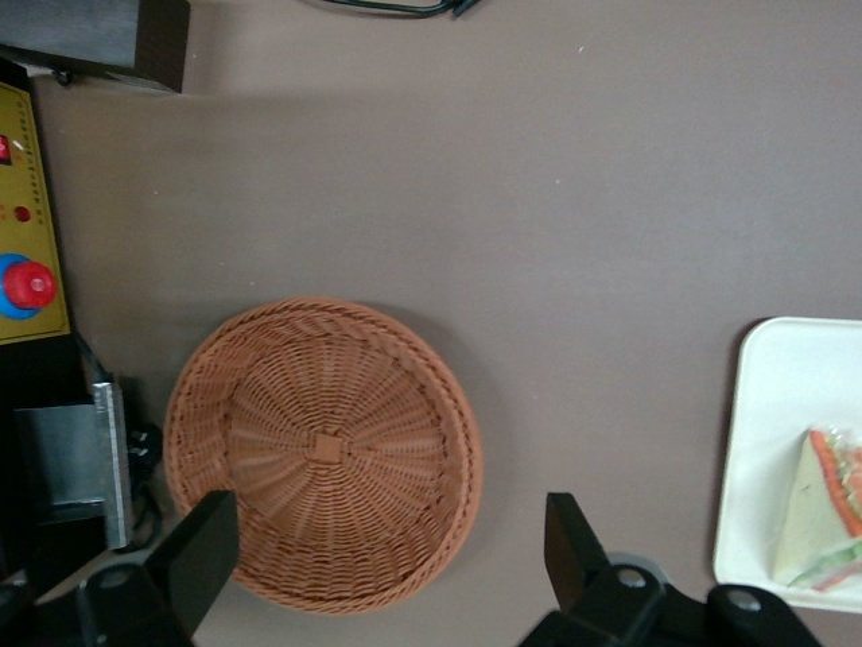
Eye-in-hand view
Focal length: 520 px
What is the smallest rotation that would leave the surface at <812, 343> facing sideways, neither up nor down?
89°
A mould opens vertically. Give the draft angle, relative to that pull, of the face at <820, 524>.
6°
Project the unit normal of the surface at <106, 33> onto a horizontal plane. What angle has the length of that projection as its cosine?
89°
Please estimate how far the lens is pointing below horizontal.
81°
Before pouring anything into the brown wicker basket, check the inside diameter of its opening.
271 mm
